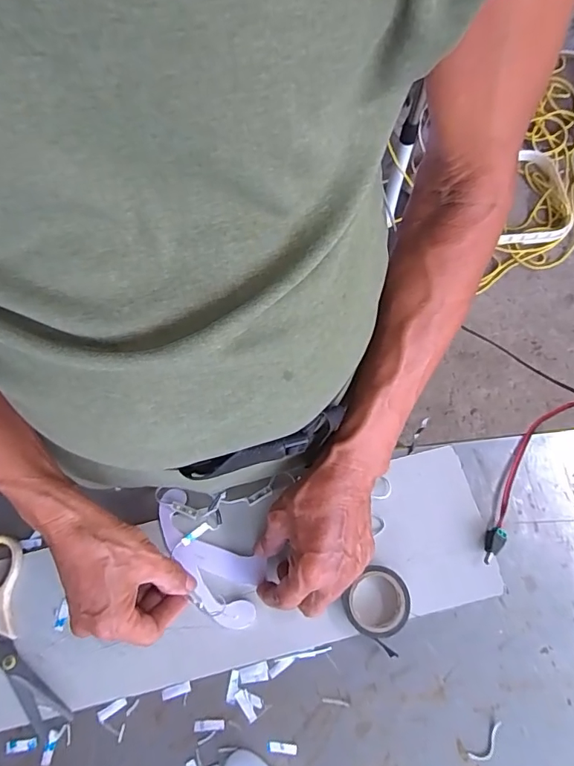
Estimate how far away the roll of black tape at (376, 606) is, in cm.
41.6
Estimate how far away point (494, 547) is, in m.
0.426
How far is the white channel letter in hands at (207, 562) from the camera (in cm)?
43.3
